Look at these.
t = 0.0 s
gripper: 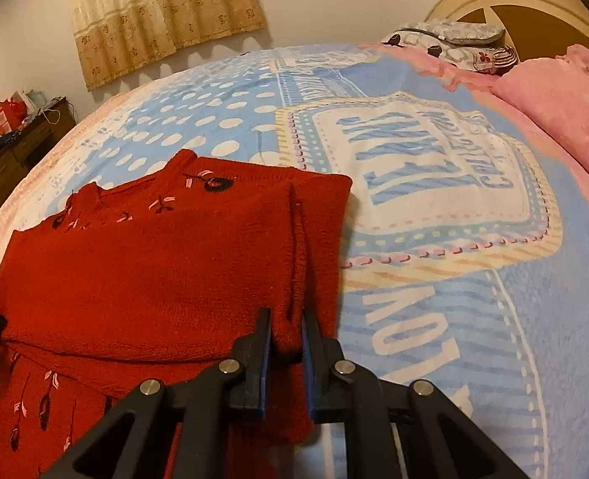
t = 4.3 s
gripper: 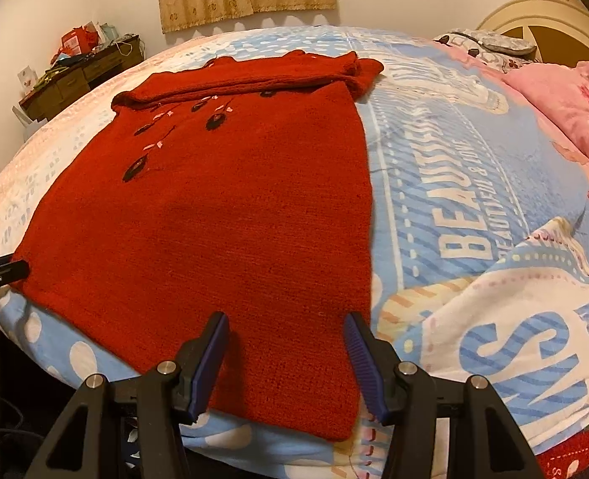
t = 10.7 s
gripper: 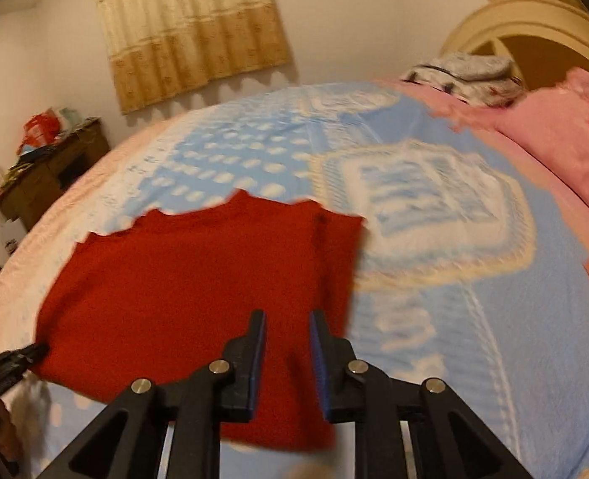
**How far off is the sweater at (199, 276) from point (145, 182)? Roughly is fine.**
15 inches

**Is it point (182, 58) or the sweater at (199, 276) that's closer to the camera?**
the sweater at (199, 276)

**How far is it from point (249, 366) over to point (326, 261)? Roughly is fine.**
6 inches

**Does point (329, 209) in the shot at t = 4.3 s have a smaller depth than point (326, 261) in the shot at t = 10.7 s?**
yes

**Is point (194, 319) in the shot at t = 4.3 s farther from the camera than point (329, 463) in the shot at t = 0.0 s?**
yes

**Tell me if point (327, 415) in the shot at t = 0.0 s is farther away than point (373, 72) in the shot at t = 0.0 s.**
no

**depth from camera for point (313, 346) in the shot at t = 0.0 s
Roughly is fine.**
3 inches

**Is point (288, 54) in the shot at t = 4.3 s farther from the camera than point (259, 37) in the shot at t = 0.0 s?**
no

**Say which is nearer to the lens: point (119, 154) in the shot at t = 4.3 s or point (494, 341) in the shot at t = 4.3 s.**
point (494, 341) in the shot at t = 4.3 s

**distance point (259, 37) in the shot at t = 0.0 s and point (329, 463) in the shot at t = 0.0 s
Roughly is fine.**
82 inches

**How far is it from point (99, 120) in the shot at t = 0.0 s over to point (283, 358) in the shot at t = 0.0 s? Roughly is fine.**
37 inches

